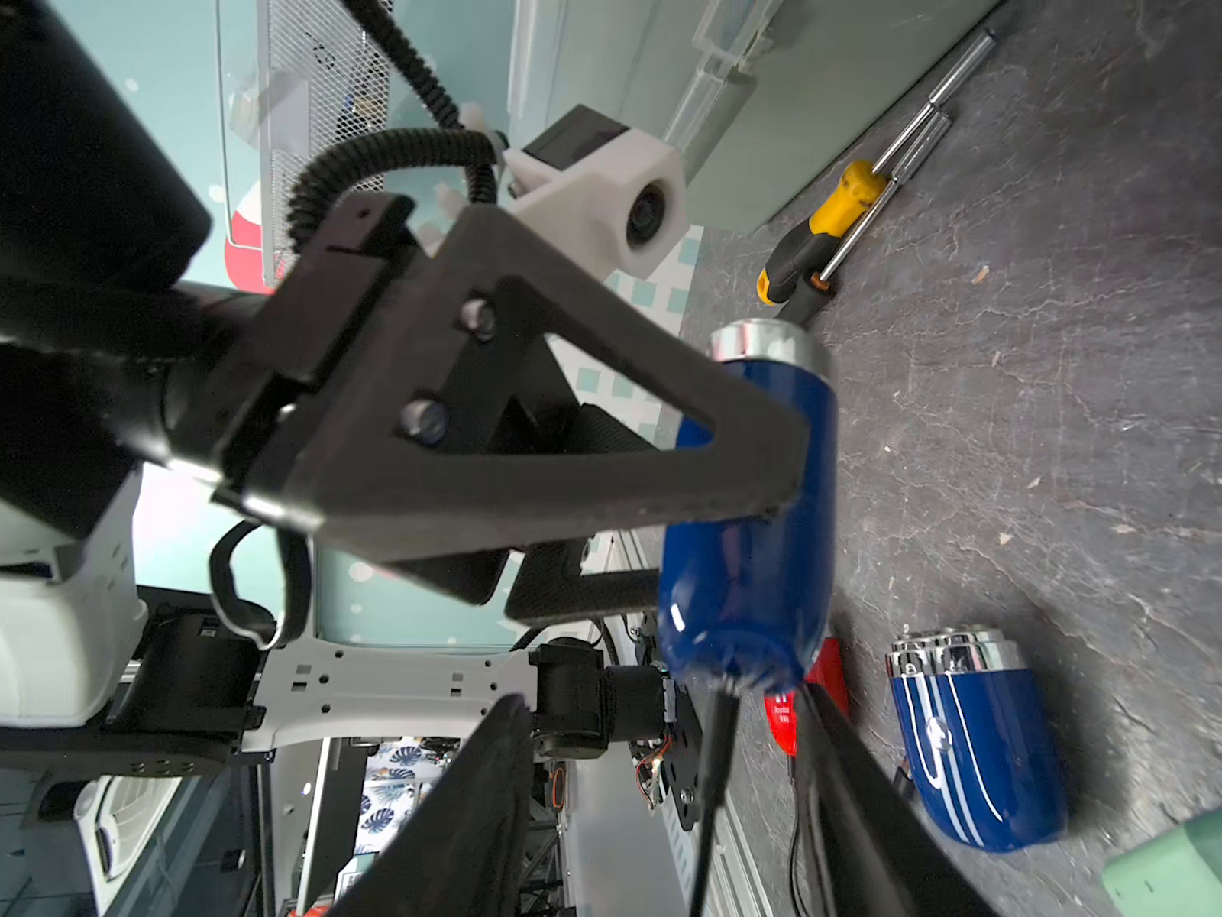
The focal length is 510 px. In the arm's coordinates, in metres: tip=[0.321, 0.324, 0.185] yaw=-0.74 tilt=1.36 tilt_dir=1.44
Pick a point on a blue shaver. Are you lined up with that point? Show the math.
Blue shaver: pixel (761, 605)
Going straight down, the gripper lands at: (1215, 735)
Error right in the picture ≈ 0.019 m, after correcting for the viewing angle (in raw pixels, the point is left of the landing spot)
Error up in the picture ≈ 0.019 m
Picture right, in the arm's axes = (cos(yaw), sin(yaw)) = (cos(-0.74), sin(-0.74)) = (0.738, -0.674)
Picture up, in the arm's axes = (-sin(yaw), cos(yaw)) = (0.674, 0.738)
Move = error right · picture right + error up · picture up = 0.019 · (0.738, -0.674) + 0.019 · (0.674, 0.738) = (0.027, 0.001) m
Target = tip + move = (0.321, 0.324) + (0.027, 0.001) = (0.348, 0.325) m
Length of the move = √(0.027² + 0.001²) = 0.027 m
Lined up (within 0.02 m)? 0.027 ≥ 0.02, so no
